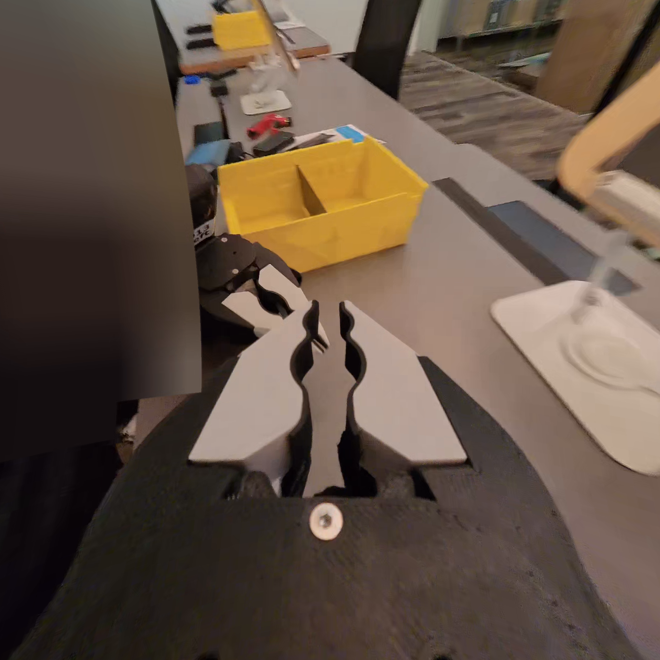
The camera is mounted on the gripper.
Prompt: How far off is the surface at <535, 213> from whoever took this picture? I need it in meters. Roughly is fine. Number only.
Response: 0.51

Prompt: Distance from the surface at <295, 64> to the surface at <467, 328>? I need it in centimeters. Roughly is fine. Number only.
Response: 108

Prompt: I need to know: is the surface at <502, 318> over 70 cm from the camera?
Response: Nope

